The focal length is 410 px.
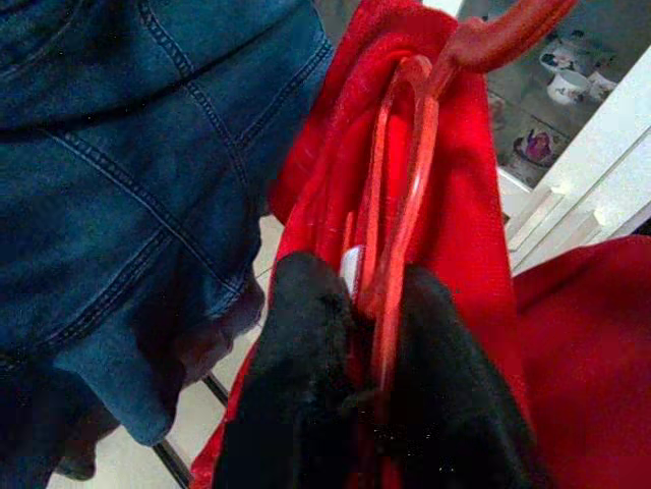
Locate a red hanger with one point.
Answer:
(404, 163)

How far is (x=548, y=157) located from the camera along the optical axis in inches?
23.92

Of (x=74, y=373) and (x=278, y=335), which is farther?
(x=74, y=373)

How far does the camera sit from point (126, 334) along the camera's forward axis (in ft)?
0.886

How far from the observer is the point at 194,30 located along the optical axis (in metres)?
0.227

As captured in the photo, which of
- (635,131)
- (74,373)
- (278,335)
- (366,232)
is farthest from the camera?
(635,131)

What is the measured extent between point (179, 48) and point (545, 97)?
1.862 ft

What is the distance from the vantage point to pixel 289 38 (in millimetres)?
294

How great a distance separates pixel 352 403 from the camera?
0.062 meters

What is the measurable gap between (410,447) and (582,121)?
2.071 feet

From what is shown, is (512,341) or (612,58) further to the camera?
(612,58)

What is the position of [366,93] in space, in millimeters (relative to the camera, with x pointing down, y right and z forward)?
(-46, 13, 127)

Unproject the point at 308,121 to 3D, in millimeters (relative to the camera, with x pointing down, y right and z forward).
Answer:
(-81, -10, 280)

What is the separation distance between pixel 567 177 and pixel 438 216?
1.868 feet

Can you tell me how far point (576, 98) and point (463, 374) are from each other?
2.088ft

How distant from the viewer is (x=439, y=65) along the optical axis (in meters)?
0.074

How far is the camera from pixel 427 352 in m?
0.064

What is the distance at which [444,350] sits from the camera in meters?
0.063
